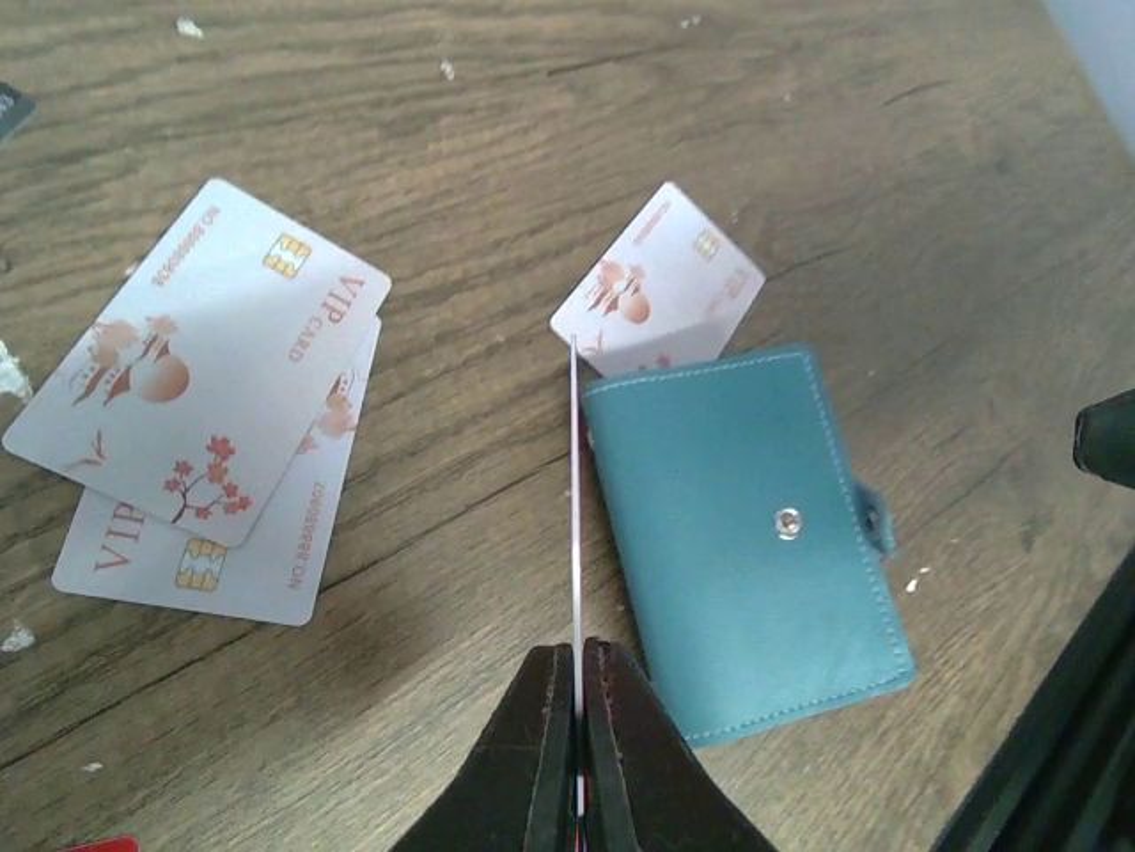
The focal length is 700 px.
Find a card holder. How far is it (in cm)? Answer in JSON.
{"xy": [751, 542], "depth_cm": 19.7}
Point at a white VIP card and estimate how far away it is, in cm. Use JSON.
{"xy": [180, 407], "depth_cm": 16.7}
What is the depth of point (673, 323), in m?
0.243
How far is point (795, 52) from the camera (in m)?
0.323
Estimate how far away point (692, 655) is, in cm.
18.8
